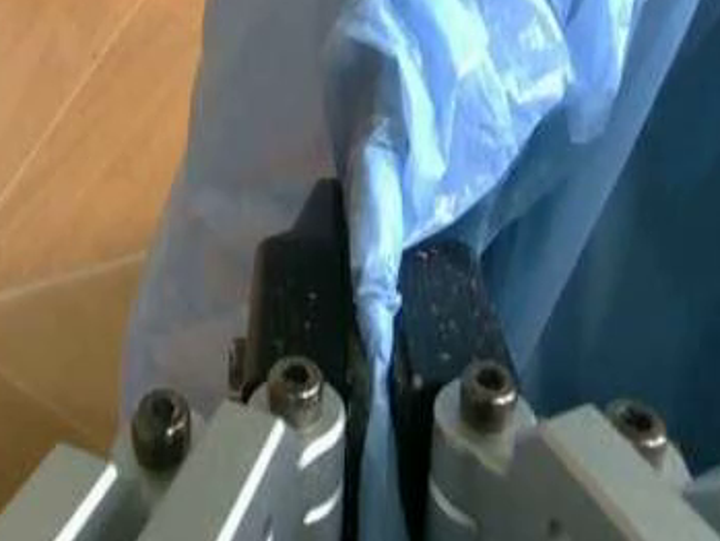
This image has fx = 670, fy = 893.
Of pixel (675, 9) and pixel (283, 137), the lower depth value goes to pixel (283, 137).
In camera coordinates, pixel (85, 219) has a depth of 42.7 cm.
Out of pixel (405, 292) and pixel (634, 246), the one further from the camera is pixel (634, 246).
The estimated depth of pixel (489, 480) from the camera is 8.5 cm.
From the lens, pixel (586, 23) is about 13.7 cm away.
